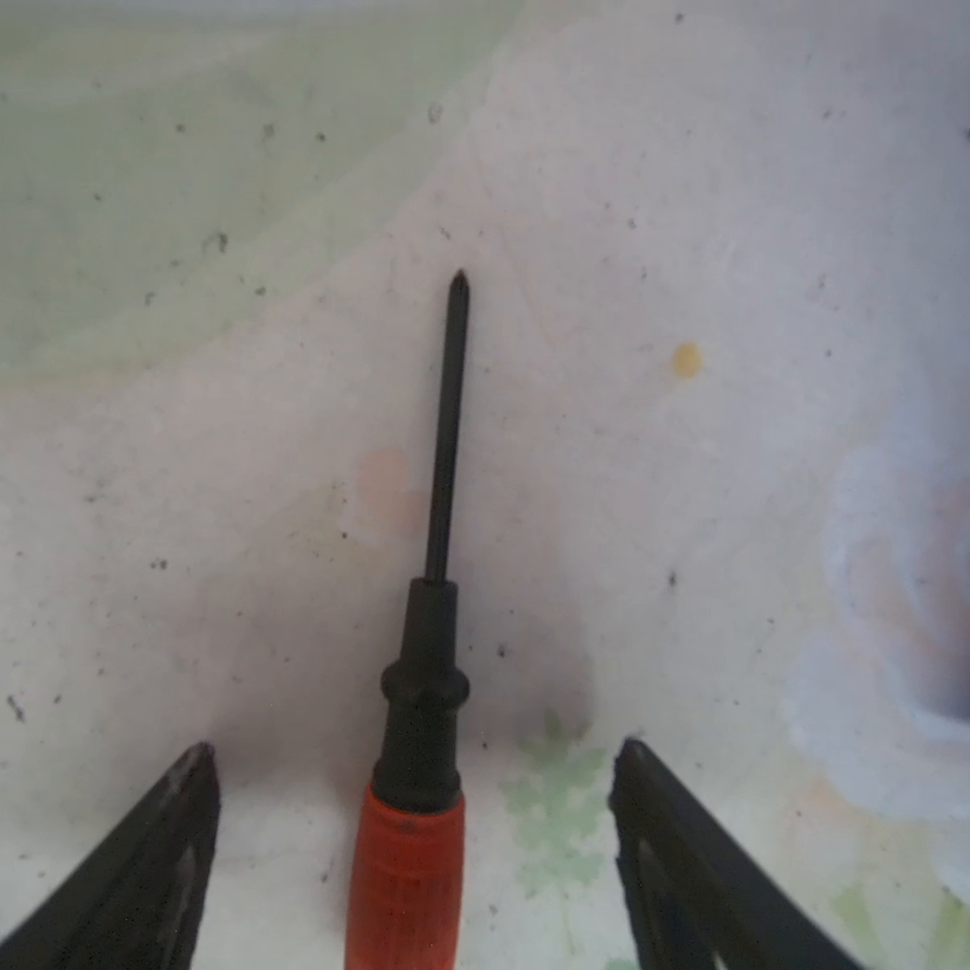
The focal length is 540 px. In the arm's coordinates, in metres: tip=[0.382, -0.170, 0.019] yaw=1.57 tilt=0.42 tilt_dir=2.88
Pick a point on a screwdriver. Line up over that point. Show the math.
Screwdriver: pixel (420, 713)
Where the gripper would land: (420, 785)
Offset right in the image ≈ 0.000 m
Offset up in the image ≈ 0.014 m
Image right, in the arm's axes = (cos(yaw), sin(yaw)) = (cos(1.57), sin(1.57)) = (0.001, 1.000)
Image up, in the arm's axes = (-sin(yaw), cos(yaw)) = (-1.000, 0.001)
Move = offset right × image right + offset up × image up = 0.000 × (0.001, 1.000) + 0.014 × (-1.000, 0.001) = (-0.014, 0.000) m
Target = tip + move = (0.382, -0.170) + (-0.014, 0.000) = (0.368, -0.170) m
Length of the move = √((-0.014)² + 0.000²) = 0.014 m
Lined up to begin with (within 0.02 m)? 0.014 < 0.02, so yes
